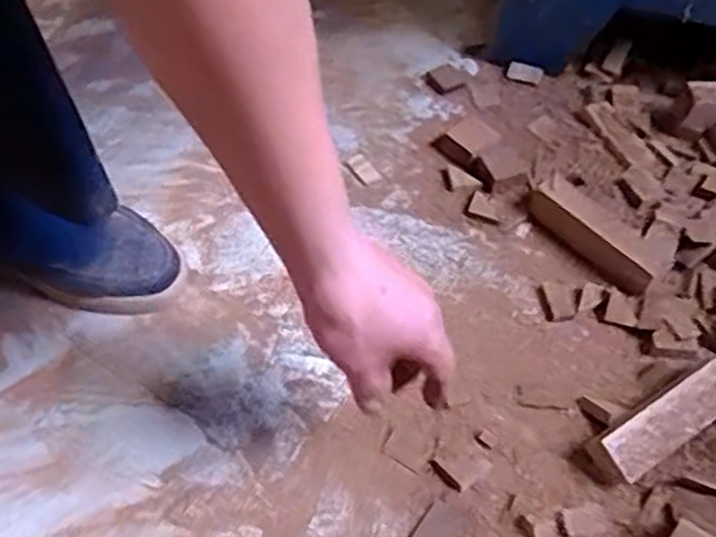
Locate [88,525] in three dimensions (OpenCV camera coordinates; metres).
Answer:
(-0.190, 0.182, 0.540)

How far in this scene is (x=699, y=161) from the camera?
0.784 meters

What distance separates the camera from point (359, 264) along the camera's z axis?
1.338 feet

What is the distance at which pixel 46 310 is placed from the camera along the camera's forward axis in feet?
2.132

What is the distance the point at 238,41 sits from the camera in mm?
298

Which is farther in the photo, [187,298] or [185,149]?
[185,149]

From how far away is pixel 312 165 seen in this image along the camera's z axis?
13.99 inches

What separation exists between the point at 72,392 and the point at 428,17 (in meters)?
0.590

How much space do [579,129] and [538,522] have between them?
435 millimetres

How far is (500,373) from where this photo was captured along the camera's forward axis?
643 mm

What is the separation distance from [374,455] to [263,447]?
0.084 meters

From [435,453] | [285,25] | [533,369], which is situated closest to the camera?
[285,25]

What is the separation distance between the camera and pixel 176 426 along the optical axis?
0.591m

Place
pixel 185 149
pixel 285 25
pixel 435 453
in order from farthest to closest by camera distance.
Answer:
pixel 185 149 → pixel 435 453 → pixel 285 25

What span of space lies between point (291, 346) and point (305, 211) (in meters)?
0.288

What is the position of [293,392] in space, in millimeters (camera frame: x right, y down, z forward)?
(-51, 99, 613)

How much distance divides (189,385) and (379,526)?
18.6 centimetres

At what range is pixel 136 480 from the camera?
1.848 ft

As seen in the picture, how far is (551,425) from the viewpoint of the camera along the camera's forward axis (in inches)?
23.98

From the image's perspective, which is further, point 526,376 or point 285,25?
point 526,376

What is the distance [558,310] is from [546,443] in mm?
126

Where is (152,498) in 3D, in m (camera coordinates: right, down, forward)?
(-0.149, 0.167, 0.555)

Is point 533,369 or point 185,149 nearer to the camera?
point 533,369
